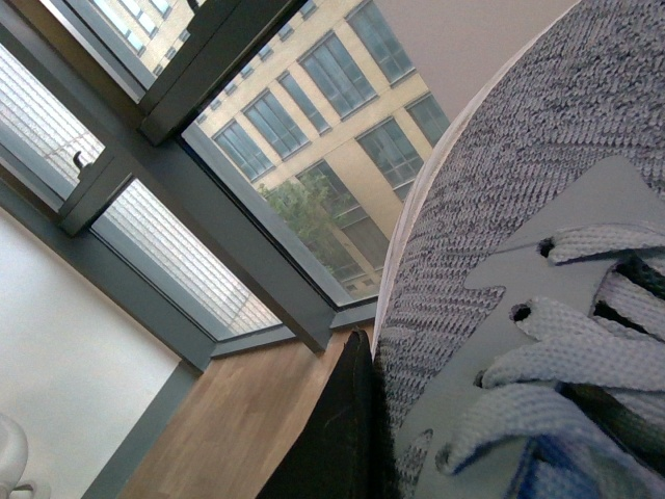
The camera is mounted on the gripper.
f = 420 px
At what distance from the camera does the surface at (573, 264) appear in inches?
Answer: 2.8 in.
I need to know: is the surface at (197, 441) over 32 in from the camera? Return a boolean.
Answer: True
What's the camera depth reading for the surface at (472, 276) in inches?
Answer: 3.2 in.
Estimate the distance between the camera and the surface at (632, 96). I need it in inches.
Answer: 3.2 in.
